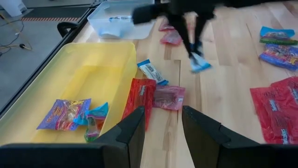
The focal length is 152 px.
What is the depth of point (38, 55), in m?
2.024
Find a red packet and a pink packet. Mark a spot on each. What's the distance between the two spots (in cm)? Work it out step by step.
Red packet: pixel (141, 95), depth ≈ 30.3 cm
Pink packet: pixel (168, 97), depth ≈ 29.8 cm
Difference across the image ≈ 5.4 cm
Depth difference = 30.3 − 29.8 = 0.5 cm
Total distance = √(difference across the image² + depth difference²) = √(5.4² + 0.5²) = 5.4 cm
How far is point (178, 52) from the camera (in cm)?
39.0
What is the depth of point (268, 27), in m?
0.392
